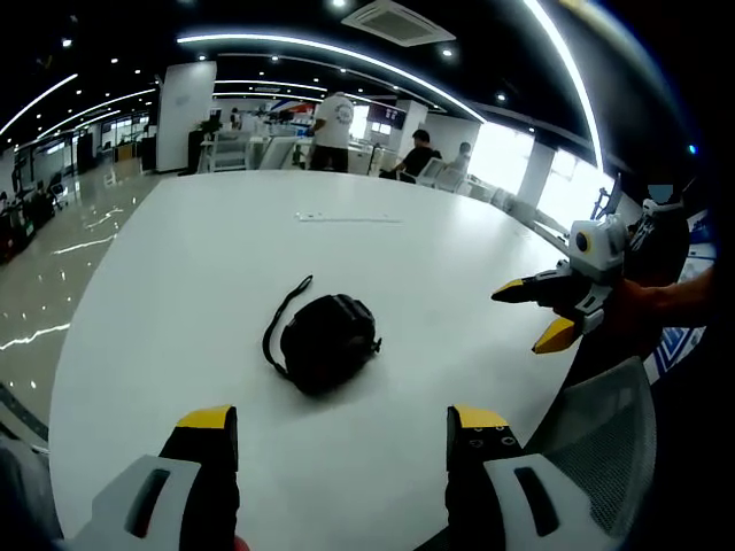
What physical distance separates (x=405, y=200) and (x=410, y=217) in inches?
9.12

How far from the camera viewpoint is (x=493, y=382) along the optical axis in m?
0.272

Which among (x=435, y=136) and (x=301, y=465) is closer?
(x=301, y=465)

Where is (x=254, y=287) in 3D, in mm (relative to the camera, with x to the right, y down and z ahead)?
(-141, -5, 323)

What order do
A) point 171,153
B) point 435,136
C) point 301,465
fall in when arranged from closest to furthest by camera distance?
point 301,465 → point 171,153 → point 435,136

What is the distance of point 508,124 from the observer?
157.71 inches

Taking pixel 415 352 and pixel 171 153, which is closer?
pixel 415 352

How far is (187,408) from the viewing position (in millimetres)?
169

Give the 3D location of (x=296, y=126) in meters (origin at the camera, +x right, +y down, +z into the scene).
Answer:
(-1.310, -3.725, 4.510)

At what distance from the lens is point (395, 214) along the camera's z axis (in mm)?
727

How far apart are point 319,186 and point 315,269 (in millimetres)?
551

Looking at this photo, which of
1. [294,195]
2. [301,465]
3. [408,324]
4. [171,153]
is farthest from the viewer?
[171,153]

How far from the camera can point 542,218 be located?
3958mm

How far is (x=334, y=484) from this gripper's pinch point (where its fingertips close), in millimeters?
109

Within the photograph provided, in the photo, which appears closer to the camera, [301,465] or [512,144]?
[301,465]

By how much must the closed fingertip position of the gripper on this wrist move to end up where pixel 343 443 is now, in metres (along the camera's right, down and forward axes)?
(-0.013, 0.076, 0.071)

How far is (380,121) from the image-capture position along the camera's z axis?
321.4cm

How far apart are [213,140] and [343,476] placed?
3.525m

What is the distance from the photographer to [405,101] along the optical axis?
493.9 cm

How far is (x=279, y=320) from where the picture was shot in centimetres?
28.6

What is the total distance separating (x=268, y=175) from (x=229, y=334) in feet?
2.663

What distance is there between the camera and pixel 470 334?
34.3 cm

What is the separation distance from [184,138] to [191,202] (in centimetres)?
511.4

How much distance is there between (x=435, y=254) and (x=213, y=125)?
3805mm

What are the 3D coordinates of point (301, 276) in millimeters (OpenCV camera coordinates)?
(-82, -23, 367)

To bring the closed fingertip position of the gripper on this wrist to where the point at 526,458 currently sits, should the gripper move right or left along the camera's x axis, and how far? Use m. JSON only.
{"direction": "right", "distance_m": 0.052}

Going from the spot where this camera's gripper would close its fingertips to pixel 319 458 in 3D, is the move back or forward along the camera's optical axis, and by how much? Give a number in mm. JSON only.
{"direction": "forward", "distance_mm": 55}
